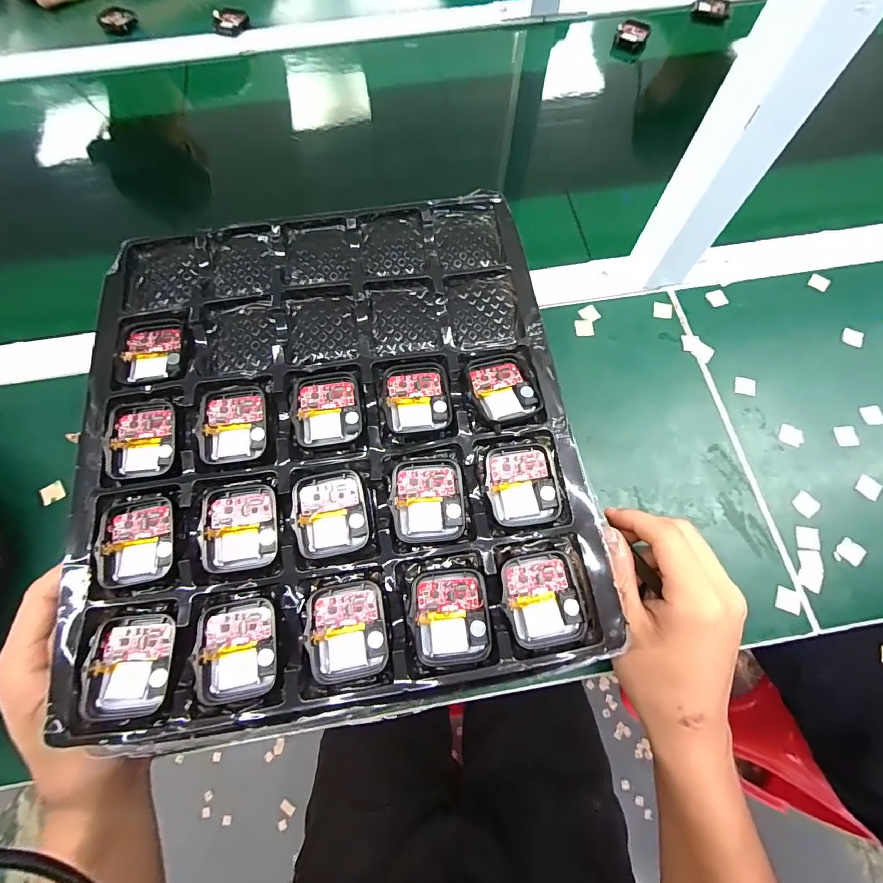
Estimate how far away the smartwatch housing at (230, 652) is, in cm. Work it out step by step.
Endpoints: (236, 603), (236, 703)
Real span ≈ 4.7 cm
Span in the image = 703 − 603 = 100 px
Focal length ≈ 410 px
Distance from the camera = focal length × real span ÷ span in the image = 410 × 4.7 ÷ 100 = 19.3 cm
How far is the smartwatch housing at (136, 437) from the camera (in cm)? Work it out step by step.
Endpoints: (140, 406), (140, 478)
Real span ≈ 4.0 cm
Span in the image = 478 − 406 = 72 px
Distance from the camera = focal length × real span ÷ span in the image = 410 × 4.0 ÷ 72 = 22.8 cm
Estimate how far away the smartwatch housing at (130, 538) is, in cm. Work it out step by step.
Endpoints: (134, 502), (134, 585)
Real span ≈ 4.3 cm
Span in the image = 585 − 502 = 83 px
Distance from the camera = focal length × real span ÷ span in the image = 410 × 4.3 ÷ 83 = 21.2 cm
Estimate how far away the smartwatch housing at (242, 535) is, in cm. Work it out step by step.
Endpoints: (237, 488), (237, 571)
Real span ≈ 4.3 cm
Span in the image = 571 − 488 = 83 px
Distance from the camera = focal length × real span ÷ span in the image = 410 × 4.3 ÷ 83 = 21.2 cm
